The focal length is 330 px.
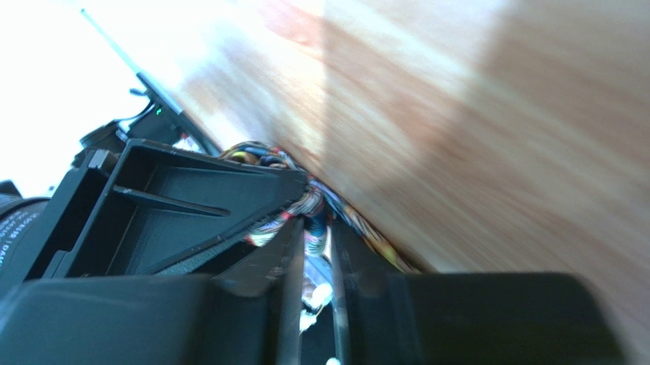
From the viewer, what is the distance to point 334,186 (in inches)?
5.20

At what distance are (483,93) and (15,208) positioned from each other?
20.9 centimetres

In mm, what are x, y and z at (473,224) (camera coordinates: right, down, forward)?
(33, 9, 71)

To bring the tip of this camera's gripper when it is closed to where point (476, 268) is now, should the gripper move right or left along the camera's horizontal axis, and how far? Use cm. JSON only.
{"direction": "right", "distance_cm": 4.1}

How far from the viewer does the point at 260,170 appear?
0.15 metres

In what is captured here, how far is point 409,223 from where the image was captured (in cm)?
9.9

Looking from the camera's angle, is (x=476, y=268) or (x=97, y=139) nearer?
(x=476, y=268)

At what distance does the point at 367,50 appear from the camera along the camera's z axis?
0.190 ft

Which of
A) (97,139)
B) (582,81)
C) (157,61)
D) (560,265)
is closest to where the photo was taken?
(582,81)

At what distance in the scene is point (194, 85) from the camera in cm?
23.1

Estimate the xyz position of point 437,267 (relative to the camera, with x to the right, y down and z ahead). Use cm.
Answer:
(3.8, 2.8, 10.6)

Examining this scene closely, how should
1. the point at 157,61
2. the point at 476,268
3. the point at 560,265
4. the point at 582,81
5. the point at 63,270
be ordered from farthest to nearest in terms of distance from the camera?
1. the point at 157,61
2. the point at 63,270
3. the point at 476,268
4. the point at 560,265
5. the point at 582,81

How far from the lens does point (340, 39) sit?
0.06 metres

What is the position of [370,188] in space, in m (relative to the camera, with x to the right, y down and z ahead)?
(0.016, 0.002, 0.104)

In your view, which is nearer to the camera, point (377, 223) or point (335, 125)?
point (335, 125)

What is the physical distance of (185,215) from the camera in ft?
0.48

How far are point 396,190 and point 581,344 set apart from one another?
6.1 cm

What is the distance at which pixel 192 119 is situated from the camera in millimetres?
421

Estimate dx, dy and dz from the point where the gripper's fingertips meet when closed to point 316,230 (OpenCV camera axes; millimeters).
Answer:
(-2, 4, -7)

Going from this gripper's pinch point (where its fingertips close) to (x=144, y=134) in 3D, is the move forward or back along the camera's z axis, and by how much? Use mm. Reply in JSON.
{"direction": "forward", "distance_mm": 326}

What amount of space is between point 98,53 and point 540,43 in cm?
84.8

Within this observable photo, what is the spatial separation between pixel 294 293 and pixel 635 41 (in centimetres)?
8.1

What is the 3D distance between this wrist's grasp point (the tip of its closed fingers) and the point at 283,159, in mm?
34

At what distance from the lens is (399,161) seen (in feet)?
0.25

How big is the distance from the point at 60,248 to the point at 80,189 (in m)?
0.03

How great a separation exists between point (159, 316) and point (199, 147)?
0.48 meters

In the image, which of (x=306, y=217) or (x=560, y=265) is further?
(x=306, y=217)
